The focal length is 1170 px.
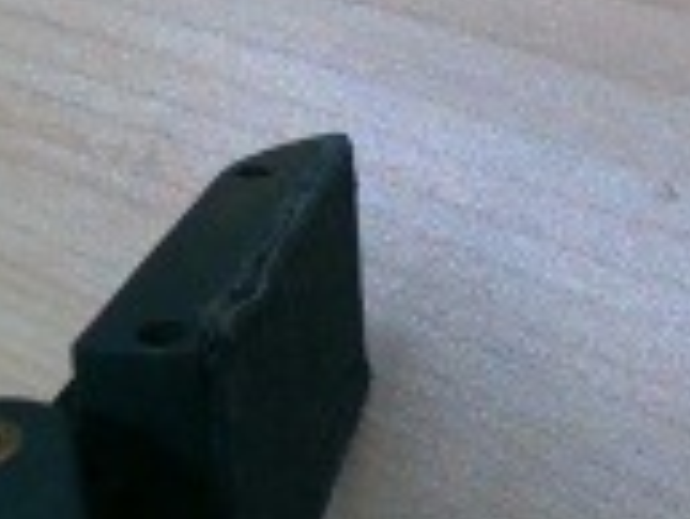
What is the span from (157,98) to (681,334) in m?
0.059

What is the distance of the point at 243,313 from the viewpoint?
2.63 inches

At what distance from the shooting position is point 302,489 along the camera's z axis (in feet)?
0.256

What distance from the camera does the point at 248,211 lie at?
0.078 m

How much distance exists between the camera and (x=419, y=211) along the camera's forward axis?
0.376 ft

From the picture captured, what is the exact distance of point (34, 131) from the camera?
0.127 metres

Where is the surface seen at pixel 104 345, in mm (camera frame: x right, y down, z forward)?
(-12, 4, 64)

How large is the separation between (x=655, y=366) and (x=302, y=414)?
1.58 inches

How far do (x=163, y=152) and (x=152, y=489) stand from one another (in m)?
0.062

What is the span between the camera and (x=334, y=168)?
0.084 metres

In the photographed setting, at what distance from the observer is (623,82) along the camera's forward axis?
0.117 metres

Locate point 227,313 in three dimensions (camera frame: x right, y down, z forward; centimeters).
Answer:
(-0.6, 0.3, 6.6)

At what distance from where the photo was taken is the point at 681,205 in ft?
0.361

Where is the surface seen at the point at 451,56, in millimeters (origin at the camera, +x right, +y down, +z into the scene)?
(11, -21, 122)

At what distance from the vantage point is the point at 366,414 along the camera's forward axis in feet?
0.352
